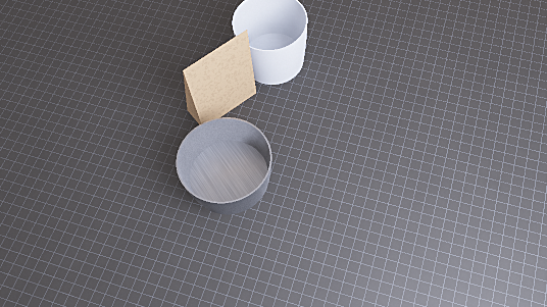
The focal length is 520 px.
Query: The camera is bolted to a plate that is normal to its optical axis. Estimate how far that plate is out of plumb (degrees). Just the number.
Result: 62
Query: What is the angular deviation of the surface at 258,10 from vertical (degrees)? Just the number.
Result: 3
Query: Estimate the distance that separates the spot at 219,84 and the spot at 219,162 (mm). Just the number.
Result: 103
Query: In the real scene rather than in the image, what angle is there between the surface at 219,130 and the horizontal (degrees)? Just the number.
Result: 83
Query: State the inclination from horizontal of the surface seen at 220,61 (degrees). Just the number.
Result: 90
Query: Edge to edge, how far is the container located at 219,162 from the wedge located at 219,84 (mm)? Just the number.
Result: 26
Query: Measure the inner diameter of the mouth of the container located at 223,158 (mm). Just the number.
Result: 115
